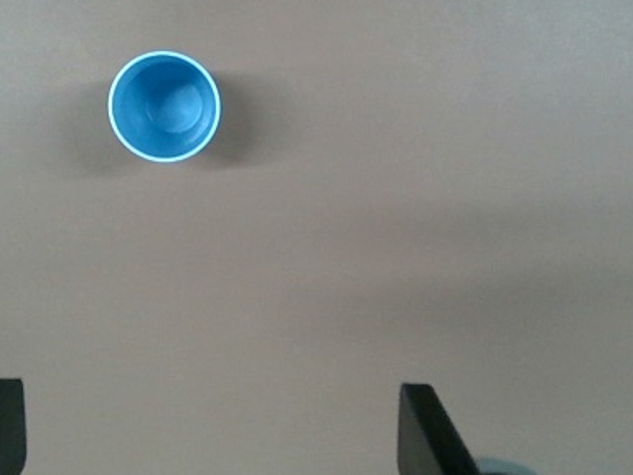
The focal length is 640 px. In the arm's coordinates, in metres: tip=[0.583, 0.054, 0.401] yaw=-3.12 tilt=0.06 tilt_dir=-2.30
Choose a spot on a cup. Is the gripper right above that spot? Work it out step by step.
Cup: at (165, 104)
Going straight down, the gripper lands at: (226, 197)
Gap right in the picture: about -0.051 m
Gap up in the picture: about 0.083 m
Picture right, in the arm's axes = (cos(yaw), sin(yaw)) = (cos(-3.12), sin(-3.12)) = (-1.000, -0.022)
Picture up, in the arm's axes = (-sin(yaw), cos(yaw)) = (0.022, -1.000)
Move = gap right * picture right + gap up * picture up = -0.051 * (-1.000, -0.022) + 0.083 * (0.022, -1.000) = (0.053, -0.082) m
Target = tip + move = (0.583, 0.054) + (0.053, -0.082) = (0.636, -0.028) m
Length of the move = sqrt(0.053^2 + (-0.082)^2) = 0.098 m
Lined up (within 0.02 m)? 0.098 >= 0.02, so no
